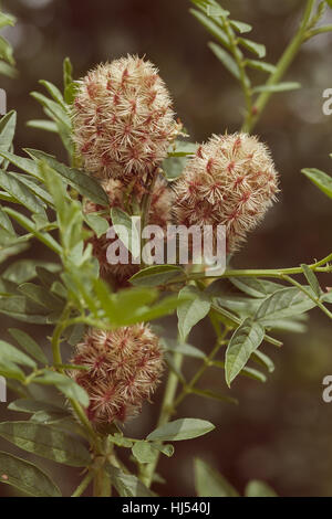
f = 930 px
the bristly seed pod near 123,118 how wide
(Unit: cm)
about 3cm
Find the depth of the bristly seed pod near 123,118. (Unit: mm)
about 234mm
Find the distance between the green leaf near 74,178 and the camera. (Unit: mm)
about 238mm
